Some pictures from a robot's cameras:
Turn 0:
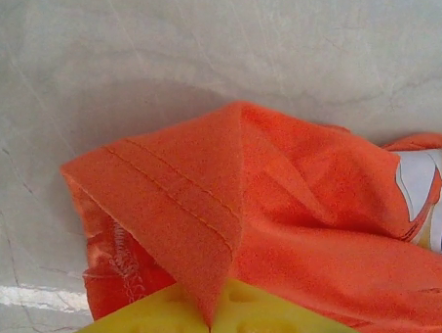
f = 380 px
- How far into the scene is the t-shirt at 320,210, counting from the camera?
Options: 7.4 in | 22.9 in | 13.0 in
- 7.4 in
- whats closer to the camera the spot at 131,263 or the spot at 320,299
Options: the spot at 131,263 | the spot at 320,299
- the spot at 131,263
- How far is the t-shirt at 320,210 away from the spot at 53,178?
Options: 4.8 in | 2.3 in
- 4.8 in
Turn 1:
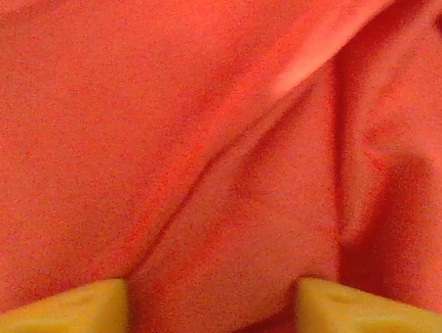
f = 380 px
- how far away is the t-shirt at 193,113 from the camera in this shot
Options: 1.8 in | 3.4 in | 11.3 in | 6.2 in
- 3.4 in
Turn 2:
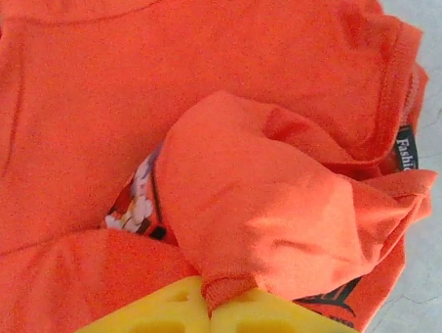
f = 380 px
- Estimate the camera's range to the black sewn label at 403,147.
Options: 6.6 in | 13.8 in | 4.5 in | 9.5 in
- 9.5 in
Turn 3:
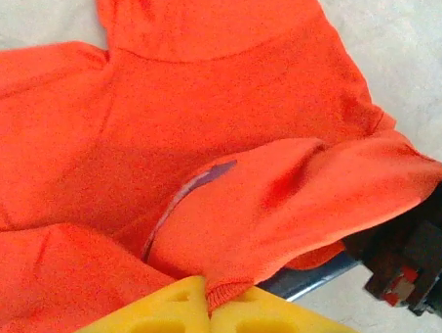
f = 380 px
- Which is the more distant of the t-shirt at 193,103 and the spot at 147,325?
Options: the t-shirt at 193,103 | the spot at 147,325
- the t-shirt at 193,103
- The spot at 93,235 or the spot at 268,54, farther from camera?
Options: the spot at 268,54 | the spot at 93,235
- the spot at 268,54
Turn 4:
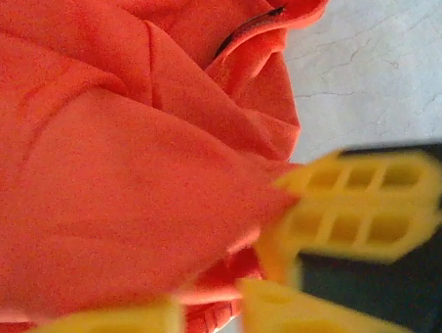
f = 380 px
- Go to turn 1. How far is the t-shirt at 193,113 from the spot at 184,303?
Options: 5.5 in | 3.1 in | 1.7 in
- 1.7 in
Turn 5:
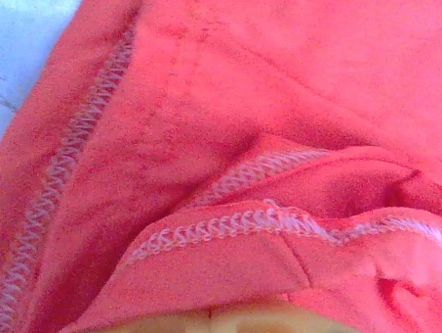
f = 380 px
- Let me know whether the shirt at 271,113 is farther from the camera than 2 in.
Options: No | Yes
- Yes
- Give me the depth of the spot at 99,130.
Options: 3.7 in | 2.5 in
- 3.7 in
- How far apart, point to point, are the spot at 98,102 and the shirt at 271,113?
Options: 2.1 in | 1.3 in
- 2.1 in
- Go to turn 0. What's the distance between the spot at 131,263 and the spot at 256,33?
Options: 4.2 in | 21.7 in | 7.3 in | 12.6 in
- 4.2 in
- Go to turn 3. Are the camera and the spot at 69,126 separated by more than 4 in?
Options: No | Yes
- Yes
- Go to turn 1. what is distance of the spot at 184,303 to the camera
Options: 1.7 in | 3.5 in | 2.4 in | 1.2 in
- 3.5 in
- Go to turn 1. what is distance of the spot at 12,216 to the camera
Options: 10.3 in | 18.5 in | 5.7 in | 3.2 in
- 3.2 in
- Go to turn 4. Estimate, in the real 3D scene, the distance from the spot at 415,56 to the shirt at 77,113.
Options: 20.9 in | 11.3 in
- 11.3 in
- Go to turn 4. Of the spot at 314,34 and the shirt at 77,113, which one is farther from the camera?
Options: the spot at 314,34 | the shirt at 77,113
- the spot at 314,34
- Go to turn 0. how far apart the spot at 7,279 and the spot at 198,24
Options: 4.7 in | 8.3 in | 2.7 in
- 4.7 in
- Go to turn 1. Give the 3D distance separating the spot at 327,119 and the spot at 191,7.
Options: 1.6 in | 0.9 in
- 1.6 in
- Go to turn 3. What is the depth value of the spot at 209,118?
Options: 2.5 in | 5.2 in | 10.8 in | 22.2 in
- 10.8 in
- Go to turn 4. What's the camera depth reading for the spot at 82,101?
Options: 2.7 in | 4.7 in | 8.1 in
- 4.7 in
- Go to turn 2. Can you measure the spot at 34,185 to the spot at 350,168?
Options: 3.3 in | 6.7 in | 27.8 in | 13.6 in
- 6.7 in
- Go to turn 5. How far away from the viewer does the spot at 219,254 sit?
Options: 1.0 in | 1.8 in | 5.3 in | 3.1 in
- 3.1 in
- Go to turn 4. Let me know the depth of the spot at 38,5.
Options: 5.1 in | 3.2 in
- 5.1 in
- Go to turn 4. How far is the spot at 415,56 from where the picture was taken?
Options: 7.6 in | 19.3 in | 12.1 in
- 12.1 in
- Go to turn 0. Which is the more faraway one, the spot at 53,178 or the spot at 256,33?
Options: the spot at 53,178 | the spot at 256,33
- the spot at 256,33
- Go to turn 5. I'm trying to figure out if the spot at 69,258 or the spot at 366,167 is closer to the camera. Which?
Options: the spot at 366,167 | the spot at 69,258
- the spot at 69,258
